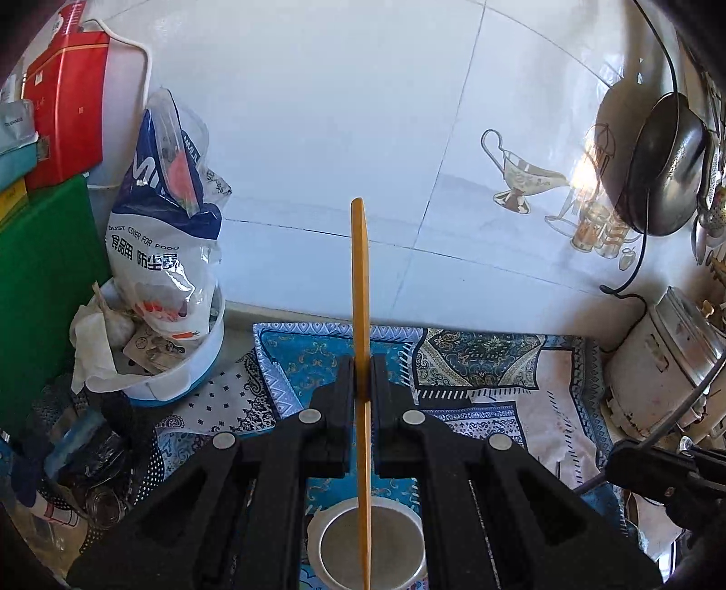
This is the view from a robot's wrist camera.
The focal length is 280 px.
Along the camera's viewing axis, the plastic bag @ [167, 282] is 0.200 m out.
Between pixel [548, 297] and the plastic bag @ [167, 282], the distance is 0.485 m.
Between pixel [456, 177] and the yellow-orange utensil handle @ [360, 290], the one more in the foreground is the yellow-orange utensil handle @ [360, 290].
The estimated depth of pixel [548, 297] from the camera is 0.363 m.
